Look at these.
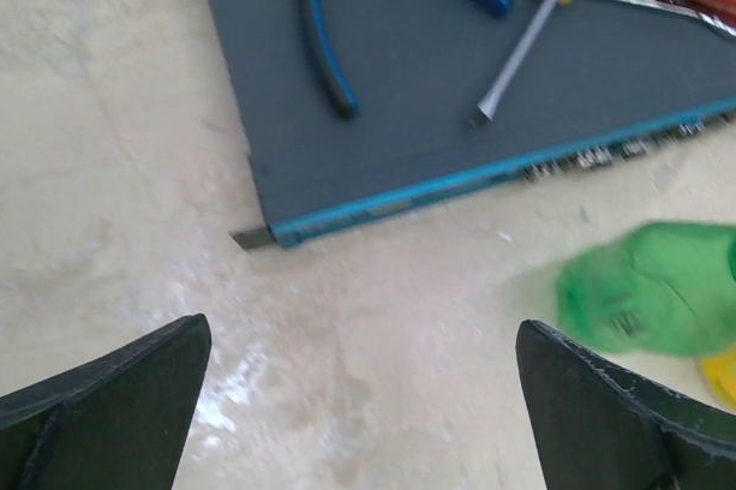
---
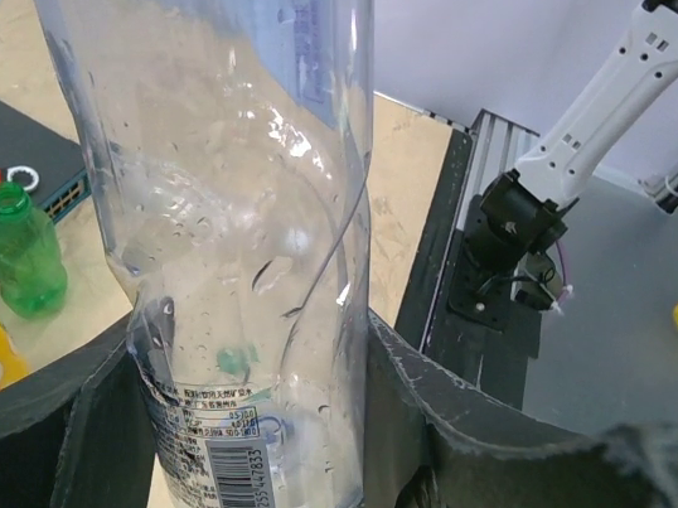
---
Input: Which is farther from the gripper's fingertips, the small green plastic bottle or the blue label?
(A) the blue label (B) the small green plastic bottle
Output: B
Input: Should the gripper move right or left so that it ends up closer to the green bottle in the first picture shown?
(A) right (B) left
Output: A
